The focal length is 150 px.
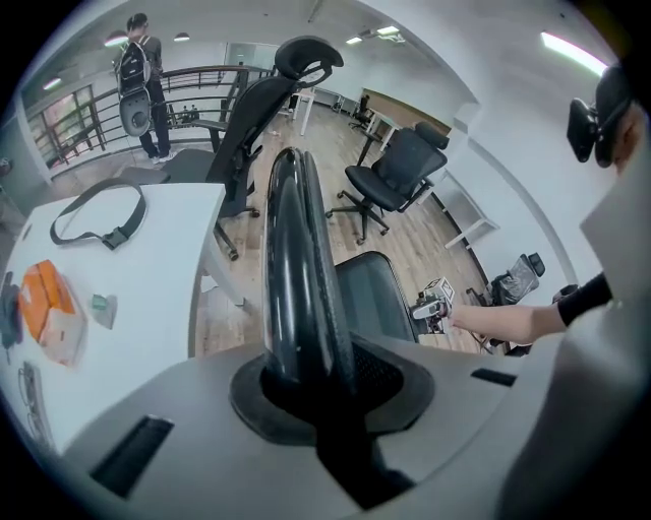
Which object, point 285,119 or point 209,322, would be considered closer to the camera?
point 209,322

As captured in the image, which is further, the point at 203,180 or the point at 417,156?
the point at 417,156

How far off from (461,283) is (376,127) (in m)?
5.110

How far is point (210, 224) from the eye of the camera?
0.749ft

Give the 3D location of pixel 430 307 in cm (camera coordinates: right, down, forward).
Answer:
(29.9, 14.4, 37.5)

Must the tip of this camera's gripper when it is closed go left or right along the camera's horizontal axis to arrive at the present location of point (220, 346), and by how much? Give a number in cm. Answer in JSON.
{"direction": "left", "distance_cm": 58.7}

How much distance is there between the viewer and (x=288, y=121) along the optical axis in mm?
2635

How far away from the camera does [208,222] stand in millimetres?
224

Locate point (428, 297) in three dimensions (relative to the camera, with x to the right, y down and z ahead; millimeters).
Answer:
(326, 128, 424)

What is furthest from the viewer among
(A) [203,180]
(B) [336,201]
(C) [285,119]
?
(C) [285,119]

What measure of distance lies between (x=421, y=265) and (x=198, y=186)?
1882 millimetres

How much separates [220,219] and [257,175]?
703mm

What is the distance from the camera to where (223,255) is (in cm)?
92.8

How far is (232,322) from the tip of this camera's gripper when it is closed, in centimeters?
90.7

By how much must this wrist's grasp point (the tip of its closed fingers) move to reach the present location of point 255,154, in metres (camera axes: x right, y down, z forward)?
(-0.323, -0.515, 0.471)

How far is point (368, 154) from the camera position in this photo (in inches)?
112.63

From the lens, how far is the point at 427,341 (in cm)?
111.1

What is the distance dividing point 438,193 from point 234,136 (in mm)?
3854

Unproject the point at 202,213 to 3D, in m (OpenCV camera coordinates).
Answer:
(-0.223, -0.079, 0.230)

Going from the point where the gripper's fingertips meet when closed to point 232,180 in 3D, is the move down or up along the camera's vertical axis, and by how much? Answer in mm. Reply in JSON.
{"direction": "up", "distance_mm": 407}

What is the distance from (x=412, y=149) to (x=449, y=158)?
7.753 ft

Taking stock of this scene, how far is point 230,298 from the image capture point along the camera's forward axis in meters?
0.686

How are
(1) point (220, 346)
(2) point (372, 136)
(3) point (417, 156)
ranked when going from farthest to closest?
(3) point (417, 156)
(2) point (372, 136)
(1) point (220, 346)

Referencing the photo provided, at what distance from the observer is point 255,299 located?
0.875 meters

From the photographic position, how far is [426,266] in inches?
61.92

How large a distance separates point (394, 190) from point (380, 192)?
30.5cm

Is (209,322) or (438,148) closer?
(209,322)
